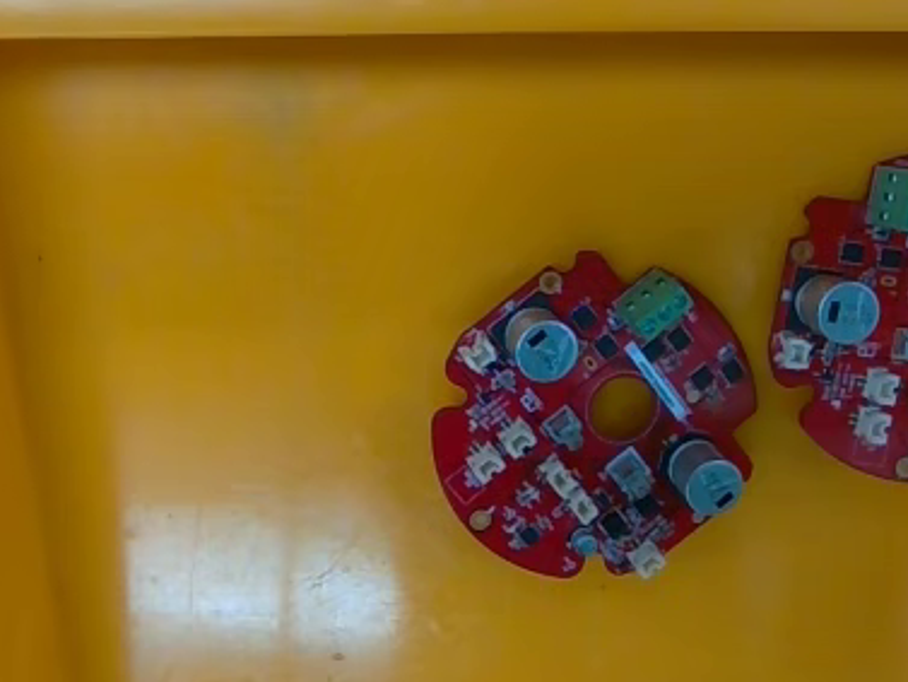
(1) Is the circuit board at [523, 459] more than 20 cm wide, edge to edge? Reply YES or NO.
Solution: NO.
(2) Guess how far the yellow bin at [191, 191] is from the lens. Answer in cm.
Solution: Roughly 24.7 cm.
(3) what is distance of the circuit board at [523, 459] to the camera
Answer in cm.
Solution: Roughly 25.8 cm.
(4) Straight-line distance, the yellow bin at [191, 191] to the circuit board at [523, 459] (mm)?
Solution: Roughly 114 mm.
